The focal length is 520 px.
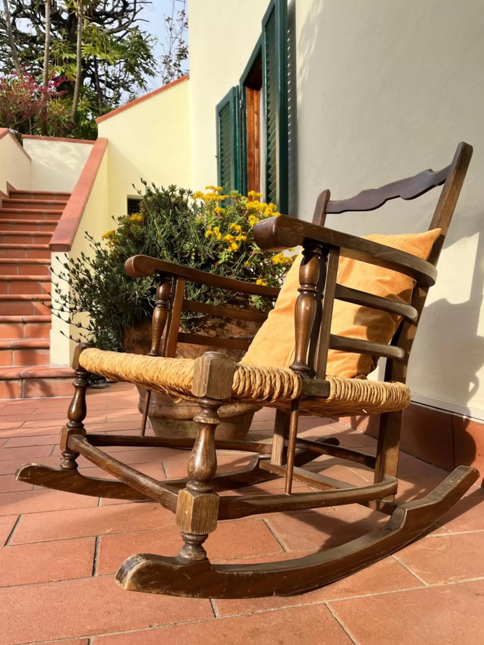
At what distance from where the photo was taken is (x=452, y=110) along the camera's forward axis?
5.68 feet

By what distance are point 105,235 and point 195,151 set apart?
467 centimetres

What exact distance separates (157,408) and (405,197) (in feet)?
4.13

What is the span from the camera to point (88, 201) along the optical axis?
16.7ft

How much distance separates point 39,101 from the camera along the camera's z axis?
8.53 metres

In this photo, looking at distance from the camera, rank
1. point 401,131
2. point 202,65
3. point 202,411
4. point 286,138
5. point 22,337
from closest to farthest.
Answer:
point 202,411
point 401,131
point 286,138
point 22,337
point 202,65

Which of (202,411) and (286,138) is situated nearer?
(202,411)

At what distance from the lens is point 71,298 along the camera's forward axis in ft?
9.49

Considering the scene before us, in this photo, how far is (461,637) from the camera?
0.86m

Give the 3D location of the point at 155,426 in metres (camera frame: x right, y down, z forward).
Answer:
(-0.37, 0.44, 2.20)

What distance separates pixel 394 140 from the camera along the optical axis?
2087 millimetres

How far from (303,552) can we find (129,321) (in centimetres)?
132

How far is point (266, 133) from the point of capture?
366 cm

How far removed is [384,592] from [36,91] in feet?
32.0

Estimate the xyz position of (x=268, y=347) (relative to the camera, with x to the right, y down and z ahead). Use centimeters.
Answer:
(8, 8, 158)

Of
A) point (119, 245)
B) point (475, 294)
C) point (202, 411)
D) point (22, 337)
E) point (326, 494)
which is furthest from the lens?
point (22, 337)

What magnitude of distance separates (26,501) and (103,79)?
11096mm

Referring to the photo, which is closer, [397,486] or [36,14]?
[397,486]

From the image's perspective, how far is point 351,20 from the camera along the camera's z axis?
8.03 ft

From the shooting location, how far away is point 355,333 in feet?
4.56

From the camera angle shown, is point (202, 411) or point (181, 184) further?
point (181, 184)

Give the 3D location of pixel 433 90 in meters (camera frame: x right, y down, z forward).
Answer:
(0.68, -0.82, 1.82)

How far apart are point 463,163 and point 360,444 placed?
1.21 m
